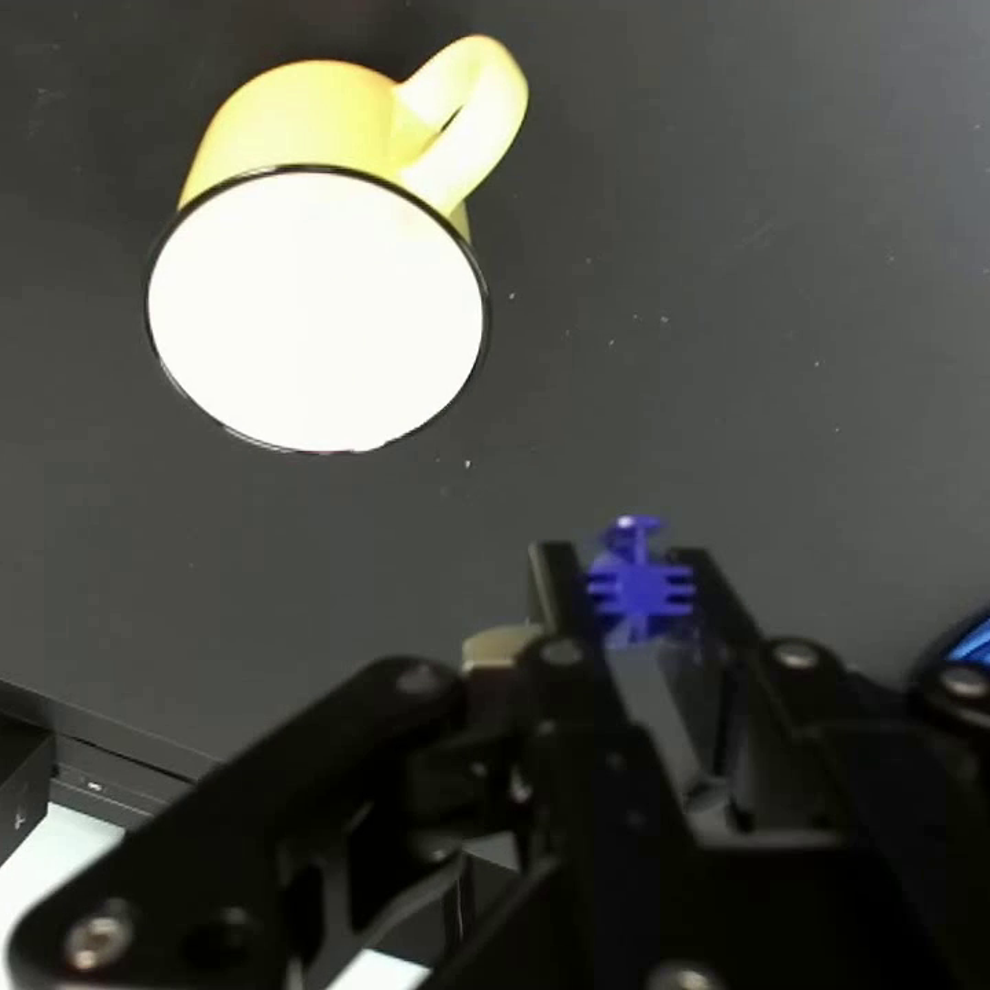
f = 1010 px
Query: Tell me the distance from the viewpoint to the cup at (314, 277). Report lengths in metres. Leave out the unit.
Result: 0.265
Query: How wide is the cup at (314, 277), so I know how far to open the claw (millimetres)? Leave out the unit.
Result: 76
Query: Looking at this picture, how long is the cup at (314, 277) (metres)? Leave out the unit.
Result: 0.115
